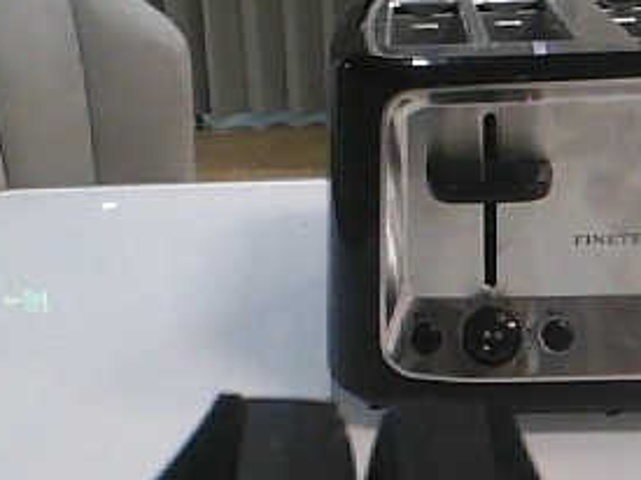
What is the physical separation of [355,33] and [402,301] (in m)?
0.14

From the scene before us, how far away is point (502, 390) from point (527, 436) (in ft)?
0.09

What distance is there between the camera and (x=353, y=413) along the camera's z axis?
55.6 centimetres

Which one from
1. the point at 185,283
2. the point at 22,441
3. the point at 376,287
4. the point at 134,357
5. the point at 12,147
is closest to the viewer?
the point at 376,287

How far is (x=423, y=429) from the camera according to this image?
11.1 centimetres

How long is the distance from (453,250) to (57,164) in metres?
1.23

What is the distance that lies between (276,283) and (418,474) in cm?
62.6

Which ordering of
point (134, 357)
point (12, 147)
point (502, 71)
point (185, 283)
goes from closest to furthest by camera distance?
1. point (502, 71)
2. point (134, 357)
3. point (185, 283)
4. point (12, 147)

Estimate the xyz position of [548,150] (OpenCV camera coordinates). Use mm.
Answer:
(99, -39, 493)

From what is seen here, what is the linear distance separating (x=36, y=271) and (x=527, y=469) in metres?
0.70

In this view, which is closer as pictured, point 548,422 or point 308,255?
point 548,422

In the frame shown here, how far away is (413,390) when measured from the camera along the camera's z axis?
0.53 metres

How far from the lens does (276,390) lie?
1.920 ft

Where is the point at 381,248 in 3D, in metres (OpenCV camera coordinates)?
(0.027, 0.004, 0.511)

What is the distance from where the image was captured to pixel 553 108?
1.595 feet

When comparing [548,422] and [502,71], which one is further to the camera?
[548,422]

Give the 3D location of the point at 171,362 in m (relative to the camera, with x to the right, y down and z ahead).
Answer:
(-0.081, 0.066, 0.625)

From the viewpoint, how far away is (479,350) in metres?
0.52

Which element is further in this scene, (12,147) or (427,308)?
(12,147)

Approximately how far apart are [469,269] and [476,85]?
0.09 metres

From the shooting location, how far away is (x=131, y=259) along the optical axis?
2.570 feet

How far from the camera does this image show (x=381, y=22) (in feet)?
1.99

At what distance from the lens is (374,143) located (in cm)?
49.7
